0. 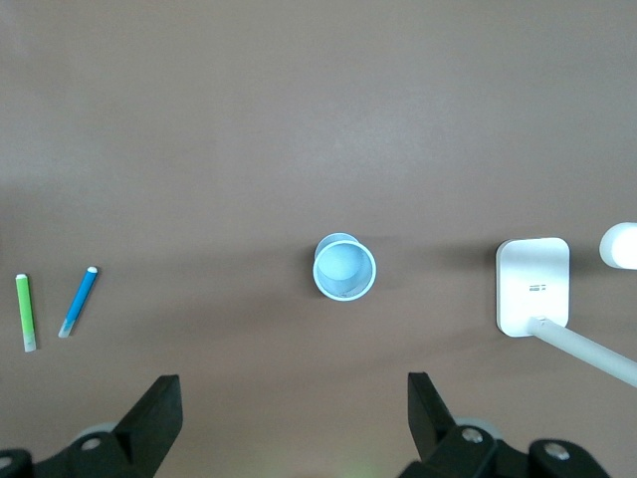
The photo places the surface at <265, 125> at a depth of 24.2 inches.
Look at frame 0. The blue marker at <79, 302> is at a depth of 25.0 inches.
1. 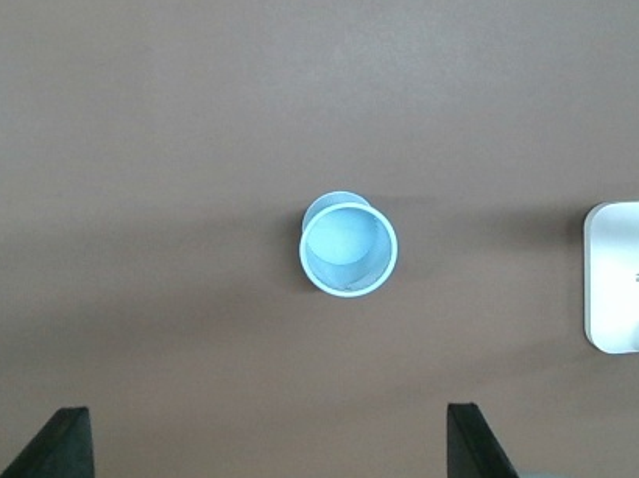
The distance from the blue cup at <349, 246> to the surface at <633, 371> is 14.0 inches.
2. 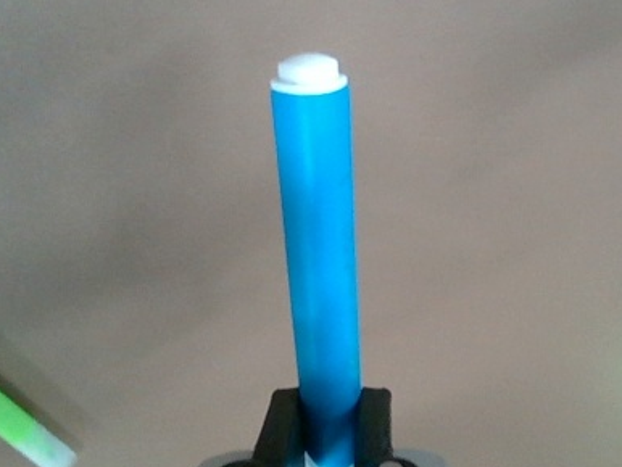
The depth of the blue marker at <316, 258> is 4.9 inches.
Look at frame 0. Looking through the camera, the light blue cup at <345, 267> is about 25.2 inches away.
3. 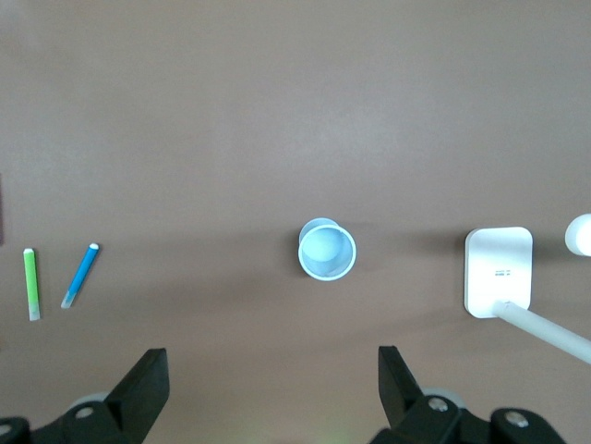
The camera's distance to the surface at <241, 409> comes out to 27.2 inches.
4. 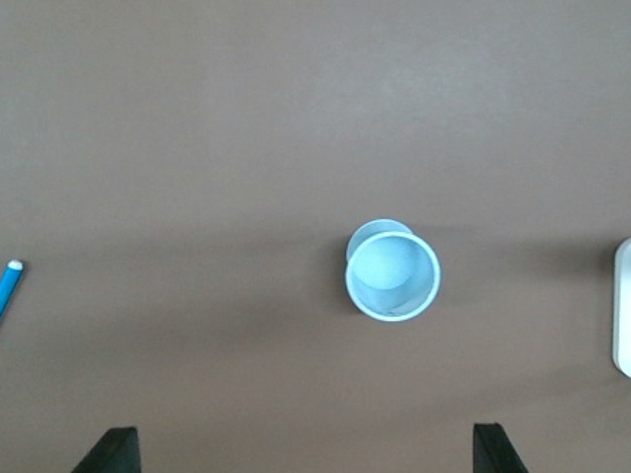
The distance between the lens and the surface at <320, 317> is 25.5 inches.
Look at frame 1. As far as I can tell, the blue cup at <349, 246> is 25.5 inches from the camera.
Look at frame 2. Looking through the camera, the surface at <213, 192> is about 11.2 inches away.
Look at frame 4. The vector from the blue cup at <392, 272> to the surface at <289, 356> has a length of 6.1 inches.
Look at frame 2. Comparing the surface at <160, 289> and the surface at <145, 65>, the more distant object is the surface at <160, 289>.
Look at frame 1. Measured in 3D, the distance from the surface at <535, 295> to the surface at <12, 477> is 24.8 inches.
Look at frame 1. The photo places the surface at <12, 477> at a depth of 4.7 inches.
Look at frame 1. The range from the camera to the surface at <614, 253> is 25.7 inches.
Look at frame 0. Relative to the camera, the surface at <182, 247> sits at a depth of 25.1 inches.
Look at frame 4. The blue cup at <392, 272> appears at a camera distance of 24.8 inches.
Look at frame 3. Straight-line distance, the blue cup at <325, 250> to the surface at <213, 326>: 10.0 inches.
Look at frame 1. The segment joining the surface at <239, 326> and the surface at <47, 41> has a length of 14.2 inches.
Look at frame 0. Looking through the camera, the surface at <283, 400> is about 26.7 inches away.
